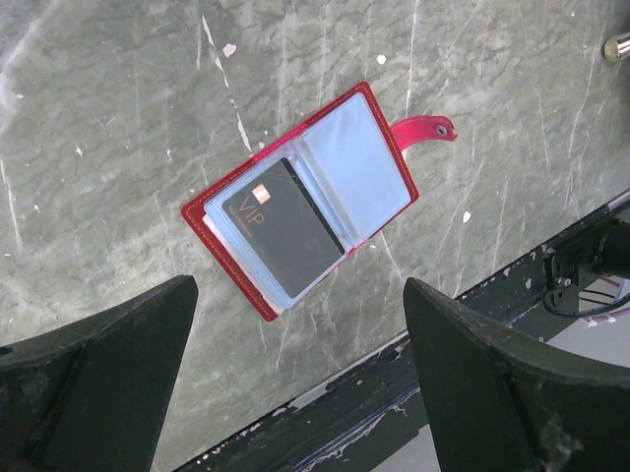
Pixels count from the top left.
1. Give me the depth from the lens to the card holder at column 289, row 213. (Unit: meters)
0.262 meters.
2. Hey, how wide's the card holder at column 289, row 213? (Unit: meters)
0.098 meters.
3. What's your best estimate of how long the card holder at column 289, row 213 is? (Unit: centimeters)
18.2 centimeters.
